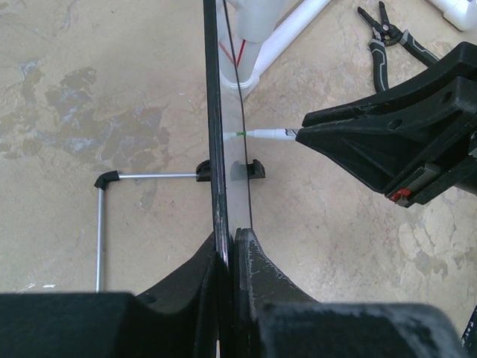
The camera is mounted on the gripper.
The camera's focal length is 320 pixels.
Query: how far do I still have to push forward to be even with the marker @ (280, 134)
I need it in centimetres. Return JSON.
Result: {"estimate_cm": 13.0}
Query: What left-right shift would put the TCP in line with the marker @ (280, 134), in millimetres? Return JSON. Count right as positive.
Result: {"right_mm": 33}
